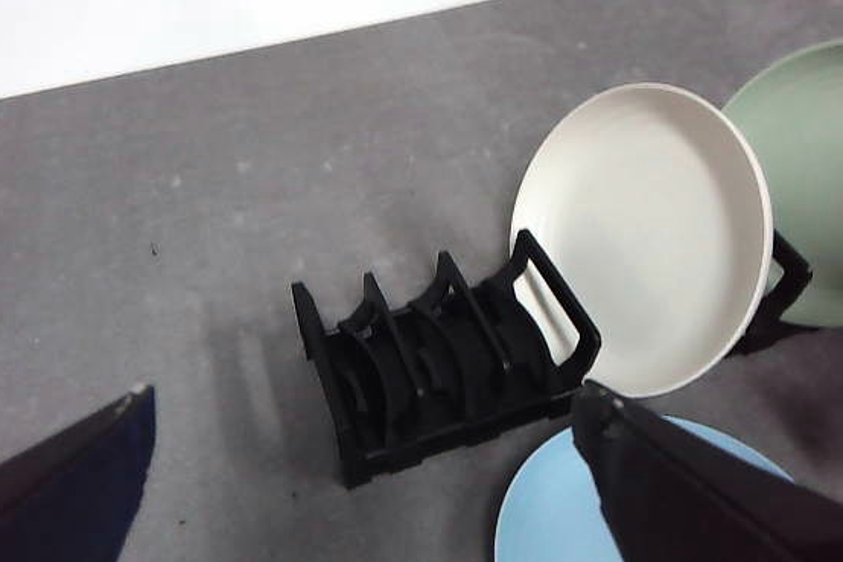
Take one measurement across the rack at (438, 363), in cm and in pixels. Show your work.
Actual size ≈ 17.7 cm
Edges: (321, 386), (582, 309)
Apparent size = √((582 − 321)² + (386 − 309)²) = 272 px
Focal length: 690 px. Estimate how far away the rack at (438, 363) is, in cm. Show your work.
Depth = focal length × actual size ÷ apparent size = 690 × 17.7 ÷ 272 = 44.9 cm
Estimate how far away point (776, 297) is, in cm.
49.0
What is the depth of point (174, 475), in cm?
46.8
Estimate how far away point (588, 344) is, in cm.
44.7
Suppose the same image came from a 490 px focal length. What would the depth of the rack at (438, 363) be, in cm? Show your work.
Depth = focal length × actual size ÷ apparent size = 490 × 17.7 ÷ 272 = 31.9 cm
